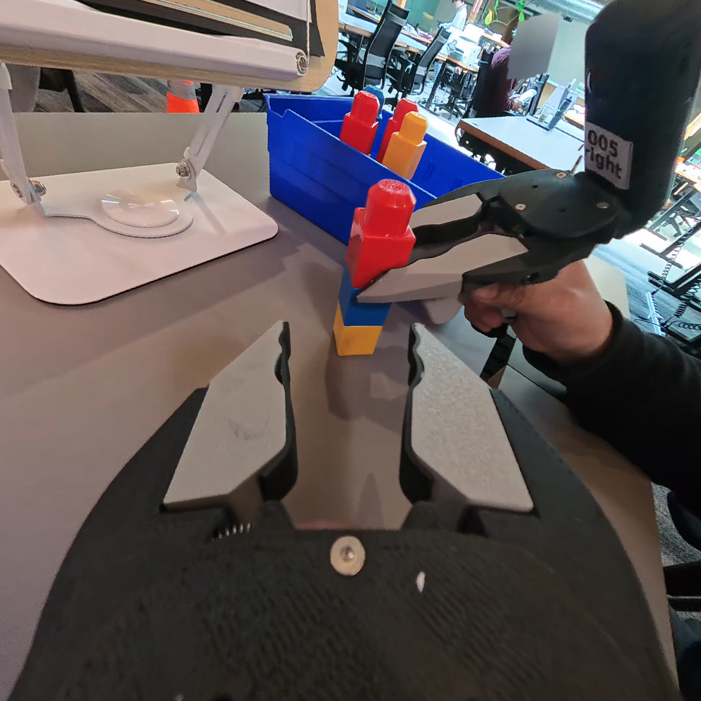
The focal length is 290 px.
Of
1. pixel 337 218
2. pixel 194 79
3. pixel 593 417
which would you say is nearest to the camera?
pixel 194 79

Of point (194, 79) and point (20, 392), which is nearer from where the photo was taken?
point (20, 392)

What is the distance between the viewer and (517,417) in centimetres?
8.2

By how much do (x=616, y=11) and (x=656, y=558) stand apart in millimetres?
339

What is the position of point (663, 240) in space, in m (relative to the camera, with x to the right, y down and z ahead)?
(4.196, -1.475, 3.941)

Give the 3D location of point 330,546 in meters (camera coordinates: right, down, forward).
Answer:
(-0.003, 0.034, 0.051)

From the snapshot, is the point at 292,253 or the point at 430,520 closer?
the point at 430,520

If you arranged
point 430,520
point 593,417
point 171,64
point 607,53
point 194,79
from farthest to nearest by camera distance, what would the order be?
point 593,417
point 194,79
point 171,64
point 607,53
point 430,520

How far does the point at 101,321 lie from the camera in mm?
209

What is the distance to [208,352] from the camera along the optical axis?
0.220 metres

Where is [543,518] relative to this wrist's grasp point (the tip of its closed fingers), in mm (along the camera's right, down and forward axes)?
(39, 48, -94)

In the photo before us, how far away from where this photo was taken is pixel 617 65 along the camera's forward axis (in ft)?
0.425

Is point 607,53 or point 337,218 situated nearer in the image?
point 607,53

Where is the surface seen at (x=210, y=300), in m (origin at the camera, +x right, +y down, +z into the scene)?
(-0.120, -0.043, 0.251)

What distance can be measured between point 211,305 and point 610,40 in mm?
276

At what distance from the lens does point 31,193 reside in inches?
9.07

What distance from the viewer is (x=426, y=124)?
0.995ft

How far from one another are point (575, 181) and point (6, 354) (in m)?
0.368

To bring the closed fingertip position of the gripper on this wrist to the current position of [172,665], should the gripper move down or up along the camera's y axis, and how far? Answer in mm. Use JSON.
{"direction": "down", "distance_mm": 56}

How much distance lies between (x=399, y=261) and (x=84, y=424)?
0.679ft

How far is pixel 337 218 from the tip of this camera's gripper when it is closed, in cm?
24.3

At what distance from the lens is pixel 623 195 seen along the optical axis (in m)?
0.168

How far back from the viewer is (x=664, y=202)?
17.3cm

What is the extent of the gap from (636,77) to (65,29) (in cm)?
24.6

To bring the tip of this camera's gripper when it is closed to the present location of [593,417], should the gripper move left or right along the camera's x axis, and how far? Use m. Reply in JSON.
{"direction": "right", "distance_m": 0.236}

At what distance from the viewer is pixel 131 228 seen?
10.34 inches

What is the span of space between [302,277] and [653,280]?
14.086 ft
